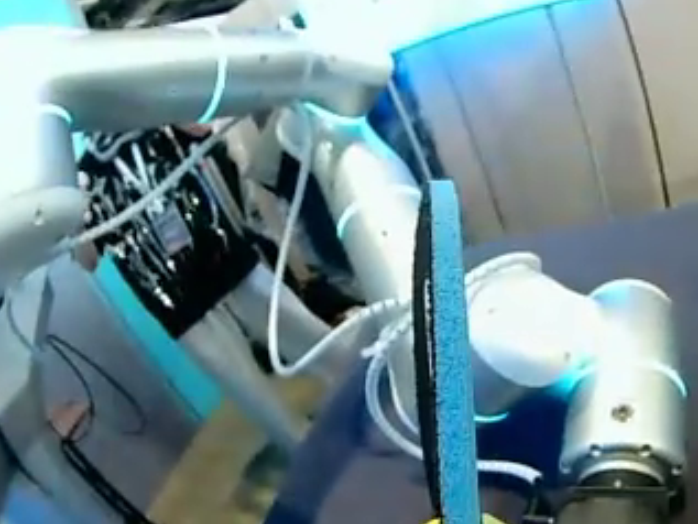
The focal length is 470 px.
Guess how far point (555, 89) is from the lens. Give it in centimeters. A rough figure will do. 160 centimeters, roughly.
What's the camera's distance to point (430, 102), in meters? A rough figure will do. About 1.93 meters from the camera.
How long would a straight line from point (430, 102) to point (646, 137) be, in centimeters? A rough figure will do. roughly 91 centimeters
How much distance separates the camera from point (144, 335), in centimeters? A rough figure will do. About 228 centimeters.
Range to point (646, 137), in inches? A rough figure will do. 60 inches.
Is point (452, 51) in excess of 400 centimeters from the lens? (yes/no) No.
